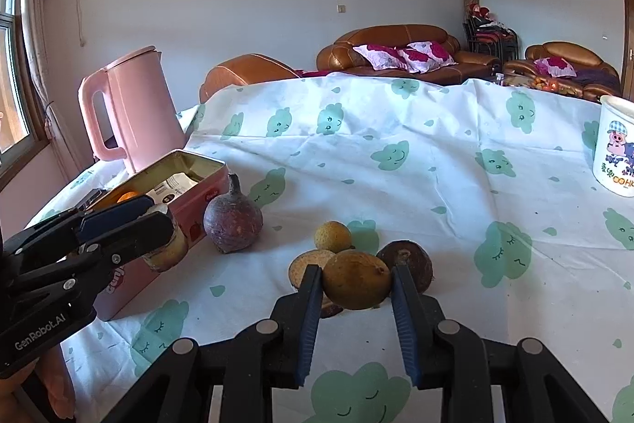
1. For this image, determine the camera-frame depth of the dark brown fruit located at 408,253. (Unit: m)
0.172 meters.
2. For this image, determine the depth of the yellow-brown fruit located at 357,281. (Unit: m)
0.108 meters.
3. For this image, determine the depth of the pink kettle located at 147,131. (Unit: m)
0.390 meters.
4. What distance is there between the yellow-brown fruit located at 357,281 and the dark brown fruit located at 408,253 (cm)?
7.2 centimeters.
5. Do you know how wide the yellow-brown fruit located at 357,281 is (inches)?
1.1 inches.
